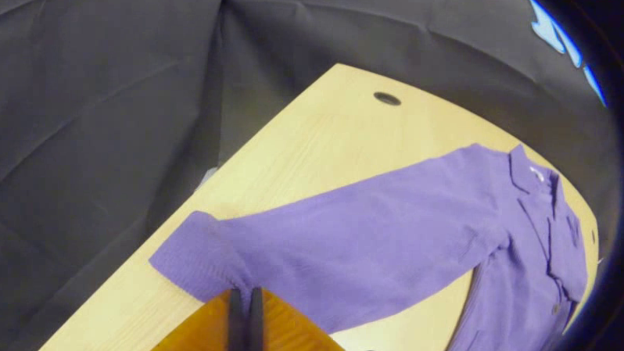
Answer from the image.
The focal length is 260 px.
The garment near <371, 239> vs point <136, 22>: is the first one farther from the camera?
Nope.
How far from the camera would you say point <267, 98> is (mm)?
962 millimeters.
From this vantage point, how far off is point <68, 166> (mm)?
423 millimeters.
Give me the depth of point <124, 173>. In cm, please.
63 centimeters.
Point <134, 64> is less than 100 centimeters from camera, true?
Yep.
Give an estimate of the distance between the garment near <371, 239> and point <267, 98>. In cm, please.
87 centimeters.
